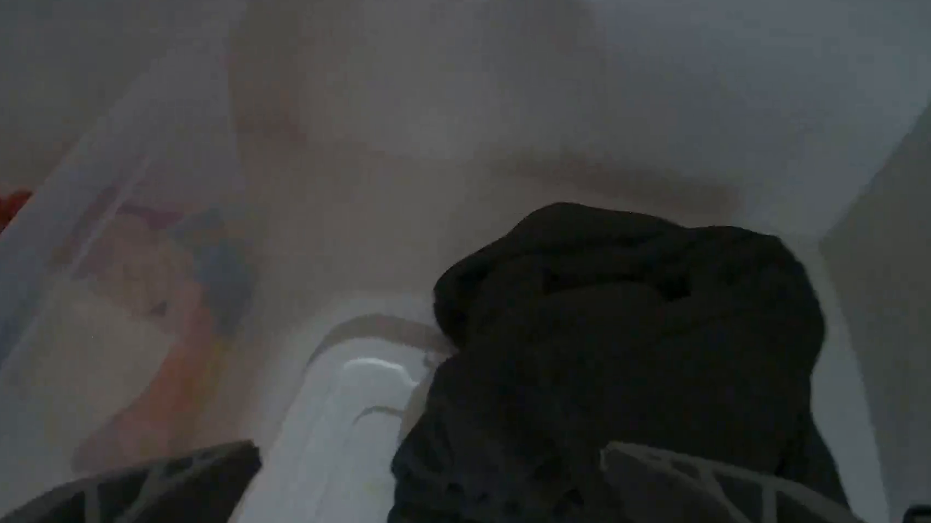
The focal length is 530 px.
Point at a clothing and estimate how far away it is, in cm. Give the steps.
Location: (599, 328)
Opposite edges: (434, 377), (817, 433)
Span in the image = sqrt((817 - 434)**2 + (433 - 377)**2) = 387 px
True span ~ 22.2 cm
Distance = focal length * true span / span in the image = 530 * 22.2 / 387 = 30.4 cm
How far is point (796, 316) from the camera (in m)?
0.331
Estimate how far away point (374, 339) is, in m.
0.395
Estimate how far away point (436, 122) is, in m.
0.496
